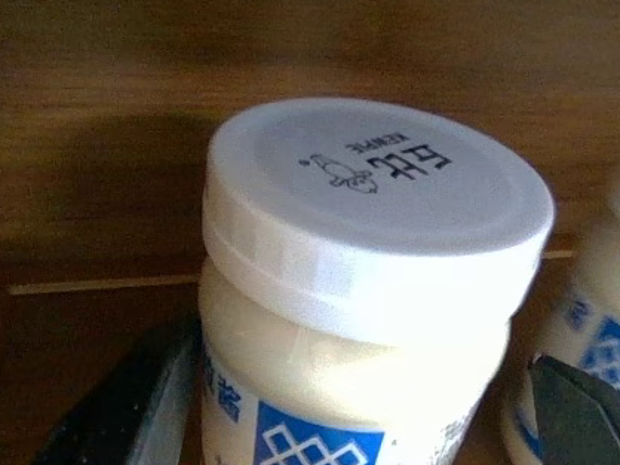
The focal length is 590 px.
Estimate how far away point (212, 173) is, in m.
0.087
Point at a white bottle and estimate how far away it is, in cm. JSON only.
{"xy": [374, 232], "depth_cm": 7.8}
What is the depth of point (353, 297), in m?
0.078
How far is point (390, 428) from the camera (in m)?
0.096
